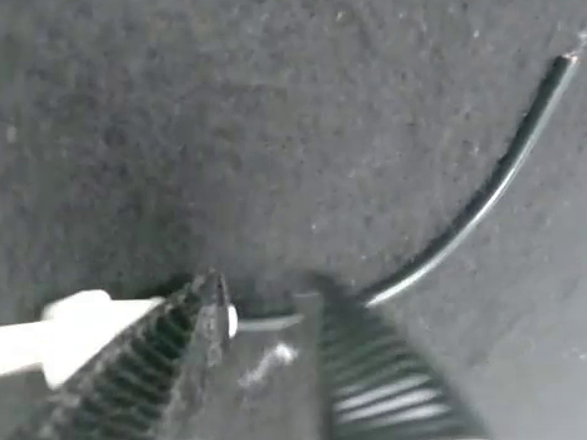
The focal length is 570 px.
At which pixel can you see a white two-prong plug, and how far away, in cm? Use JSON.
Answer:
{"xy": [24, 347], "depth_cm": 10.2}

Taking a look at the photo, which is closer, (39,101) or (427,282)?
(39,101)

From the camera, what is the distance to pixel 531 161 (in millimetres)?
175

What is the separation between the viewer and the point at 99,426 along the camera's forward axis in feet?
0.278

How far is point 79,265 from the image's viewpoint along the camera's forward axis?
0.106 metres

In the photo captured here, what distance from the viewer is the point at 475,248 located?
18.3 cm

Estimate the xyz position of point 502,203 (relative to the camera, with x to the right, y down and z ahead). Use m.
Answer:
(0.063, -0.005, 0.177)

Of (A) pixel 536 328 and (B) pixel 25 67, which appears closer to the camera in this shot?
(B) pixel 25 67

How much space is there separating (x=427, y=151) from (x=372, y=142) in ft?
0.067

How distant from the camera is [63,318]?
0.336 ft

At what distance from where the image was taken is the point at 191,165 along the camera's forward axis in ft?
0.355

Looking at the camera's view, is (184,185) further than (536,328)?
No

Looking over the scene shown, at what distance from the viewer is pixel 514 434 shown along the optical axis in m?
0.287

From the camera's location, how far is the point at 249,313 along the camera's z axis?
0.457 feet

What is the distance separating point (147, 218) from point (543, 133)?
0.122m

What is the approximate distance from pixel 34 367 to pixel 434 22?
4.27 inches

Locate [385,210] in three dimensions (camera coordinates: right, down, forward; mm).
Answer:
(24, -2, 149)

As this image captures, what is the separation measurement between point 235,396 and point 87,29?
0.339ft
